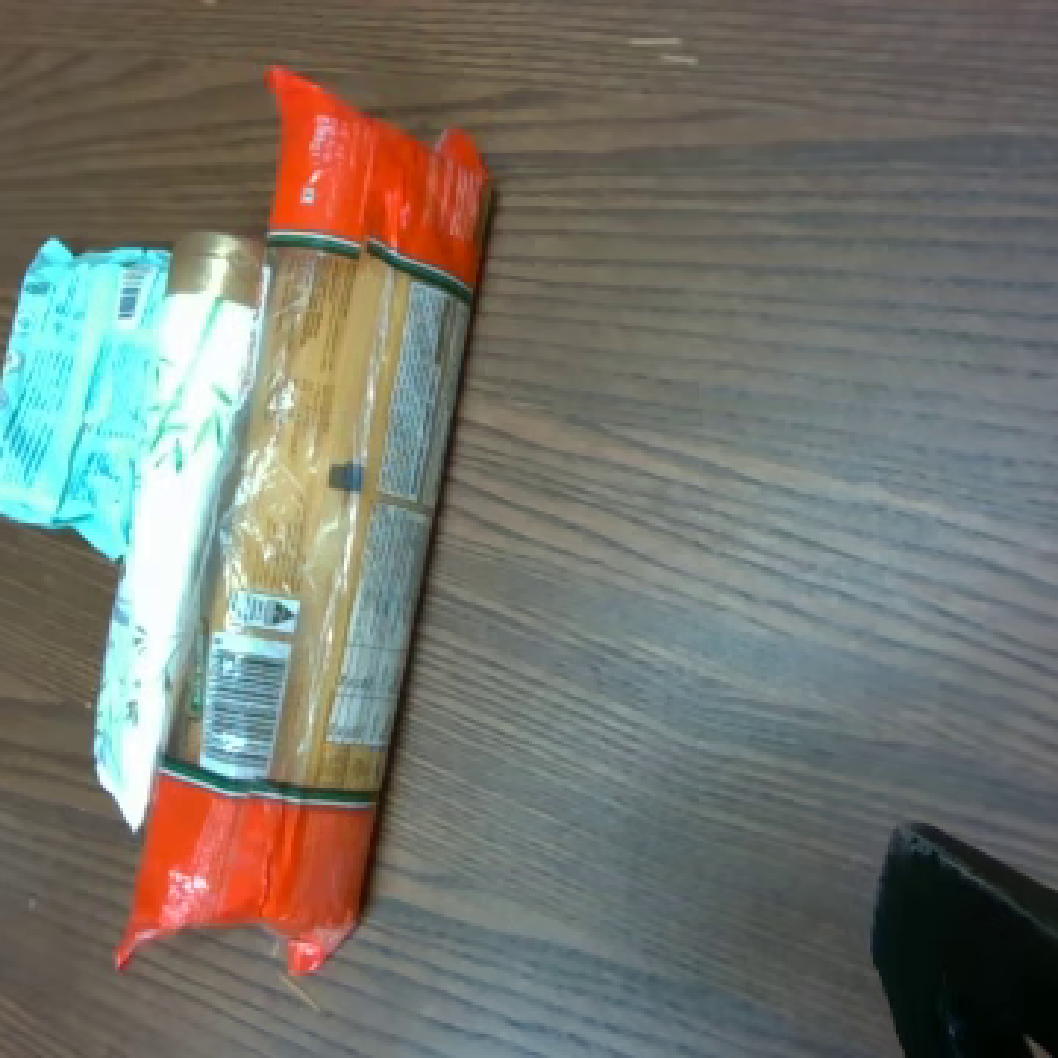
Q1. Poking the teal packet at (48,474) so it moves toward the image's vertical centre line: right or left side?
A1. left

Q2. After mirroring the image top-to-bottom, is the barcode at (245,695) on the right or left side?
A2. left

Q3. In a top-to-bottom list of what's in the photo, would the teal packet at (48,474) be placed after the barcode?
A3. no

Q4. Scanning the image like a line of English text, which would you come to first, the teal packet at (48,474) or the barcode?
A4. the teal packet

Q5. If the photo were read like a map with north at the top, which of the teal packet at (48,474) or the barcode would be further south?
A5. the barcode

